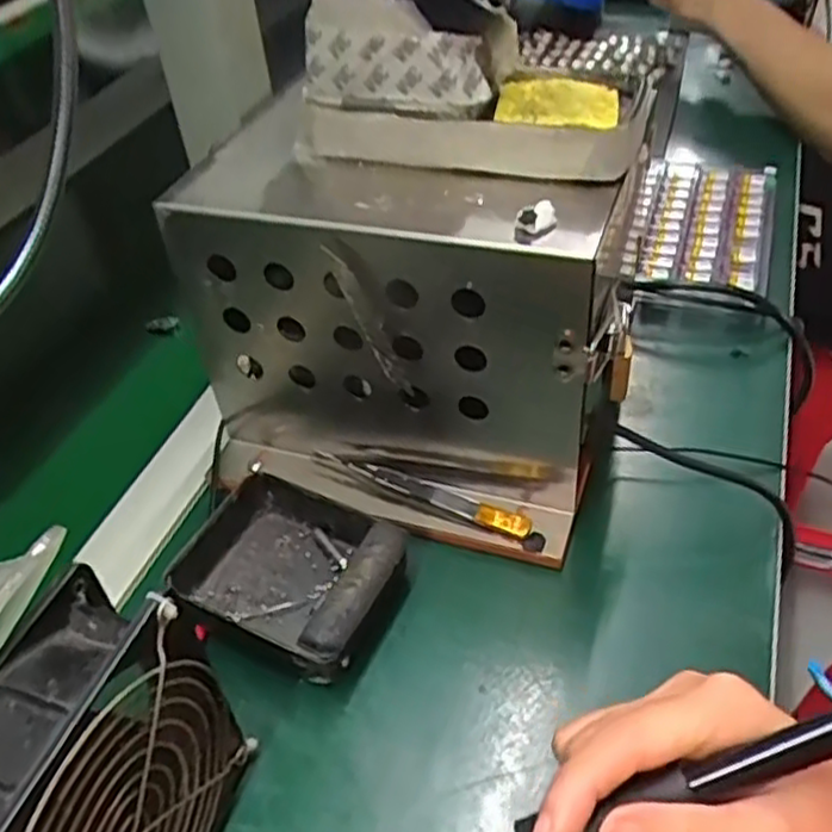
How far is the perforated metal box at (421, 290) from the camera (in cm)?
40.8
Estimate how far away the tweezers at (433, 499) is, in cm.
43.0
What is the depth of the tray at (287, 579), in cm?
39.3
